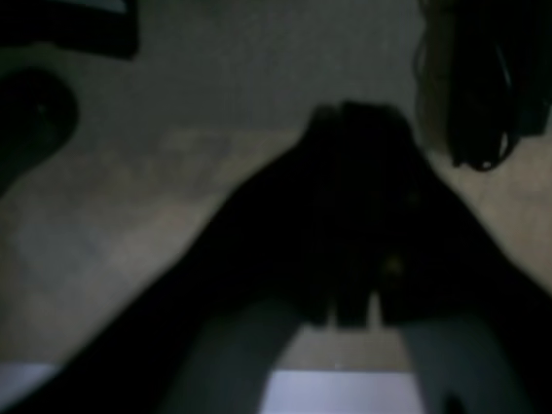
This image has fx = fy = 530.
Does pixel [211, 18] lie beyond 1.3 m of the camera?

No

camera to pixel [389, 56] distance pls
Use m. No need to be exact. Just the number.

0.61

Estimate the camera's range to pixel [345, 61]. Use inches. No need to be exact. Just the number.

25

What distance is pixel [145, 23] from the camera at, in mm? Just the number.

626

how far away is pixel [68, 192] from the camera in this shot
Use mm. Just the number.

805

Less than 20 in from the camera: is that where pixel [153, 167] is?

No

